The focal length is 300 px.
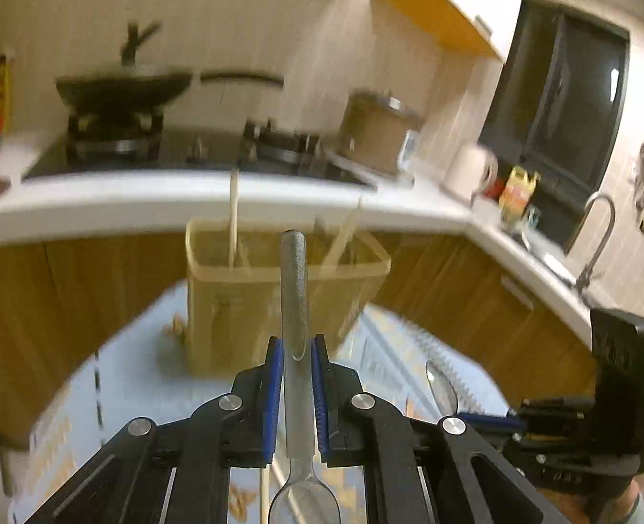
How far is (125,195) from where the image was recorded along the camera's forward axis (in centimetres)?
30.5

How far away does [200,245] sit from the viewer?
0.25 metres

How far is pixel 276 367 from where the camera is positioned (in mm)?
98

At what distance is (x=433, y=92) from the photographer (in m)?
1.21

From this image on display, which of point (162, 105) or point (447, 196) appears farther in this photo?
point (447, 196)

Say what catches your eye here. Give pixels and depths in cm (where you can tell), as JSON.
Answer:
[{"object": "wok", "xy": [122, 85], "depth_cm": 34.5}, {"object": "white kitchen counter", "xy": [106, 200], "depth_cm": 28.7}, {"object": "beige slotted utensil basket", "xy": [250, 301], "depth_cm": 22.8}, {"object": "pot", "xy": [374, 129], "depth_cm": 81.5}, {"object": "patterned round table", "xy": [136, 387], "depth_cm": 23.2}, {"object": "sink tap", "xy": [610, 228]}]

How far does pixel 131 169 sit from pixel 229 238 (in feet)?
0.87

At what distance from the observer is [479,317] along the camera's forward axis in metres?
0.86

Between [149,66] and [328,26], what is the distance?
0.74 meters

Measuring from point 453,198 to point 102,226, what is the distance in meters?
1.14

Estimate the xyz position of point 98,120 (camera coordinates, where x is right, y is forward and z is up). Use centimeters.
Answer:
(-44.2, 41.7, 29.5)

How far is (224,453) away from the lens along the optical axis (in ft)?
0.20

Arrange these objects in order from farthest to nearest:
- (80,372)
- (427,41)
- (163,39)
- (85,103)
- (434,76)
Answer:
1. (434,76)
2. (427,41)
3. (163,39)
4. (85,103)
5. (80,372)

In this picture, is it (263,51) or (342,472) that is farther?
(263,51)

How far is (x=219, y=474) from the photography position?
0.05m

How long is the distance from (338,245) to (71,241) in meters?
0.35

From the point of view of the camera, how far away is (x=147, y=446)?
5.3cm

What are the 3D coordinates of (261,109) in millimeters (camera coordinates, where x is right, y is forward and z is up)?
(-196, 893, 521)
